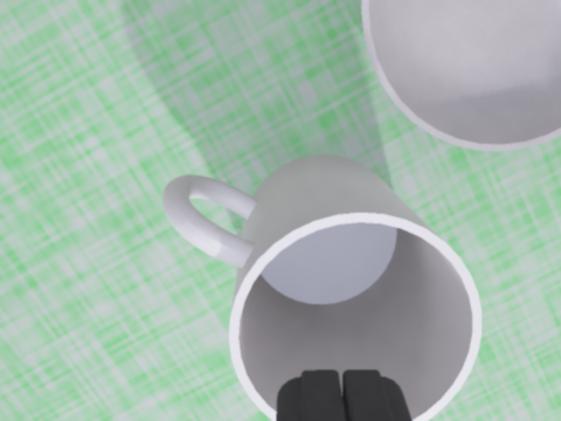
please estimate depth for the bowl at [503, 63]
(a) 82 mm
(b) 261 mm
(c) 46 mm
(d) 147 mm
(b) 261 mm
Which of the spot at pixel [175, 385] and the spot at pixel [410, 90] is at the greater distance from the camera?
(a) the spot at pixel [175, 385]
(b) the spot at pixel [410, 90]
(a) the spot at pixel [175, 385]
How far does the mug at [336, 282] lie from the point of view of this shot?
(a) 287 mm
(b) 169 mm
(a) 287 mm
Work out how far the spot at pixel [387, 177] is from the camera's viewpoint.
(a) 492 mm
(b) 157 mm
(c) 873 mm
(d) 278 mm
(d) 278 mm
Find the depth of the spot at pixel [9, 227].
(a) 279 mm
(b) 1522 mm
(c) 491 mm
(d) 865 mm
(a) 279 mm
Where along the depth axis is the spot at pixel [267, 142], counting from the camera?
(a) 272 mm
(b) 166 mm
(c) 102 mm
(a) 272 mm
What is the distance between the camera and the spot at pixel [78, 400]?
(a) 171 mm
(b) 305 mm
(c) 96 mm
(b) 305 mm
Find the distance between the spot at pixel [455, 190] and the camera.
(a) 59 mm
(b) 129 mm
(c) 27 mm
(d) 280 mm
(d) 280 mm
